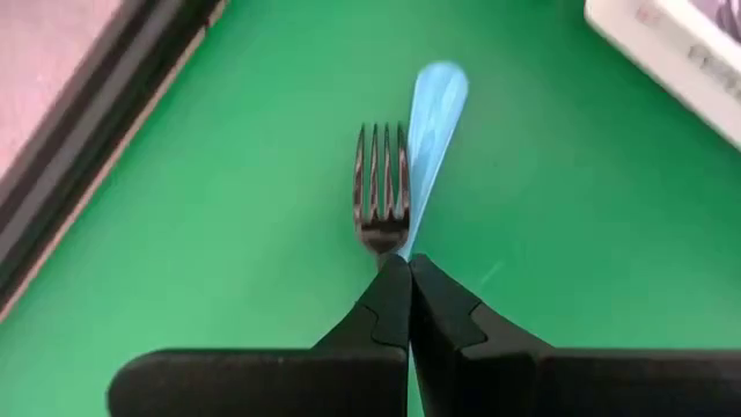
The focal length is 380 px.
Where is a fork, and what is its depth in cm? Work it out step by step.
Location: (382, 227)
Edge pixels: (353, 195), (409, 195)
Span in pixels = 409 - 353 = 56 px
True span ≈ 2.3 cm
Depth = focal length × true span / span in pixels = 380 × 2.3 / 56 = 15.6 cm
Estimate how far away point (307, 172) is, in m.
0.17
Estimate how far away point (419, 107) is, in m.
0.15
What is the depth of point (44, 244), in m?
0.17
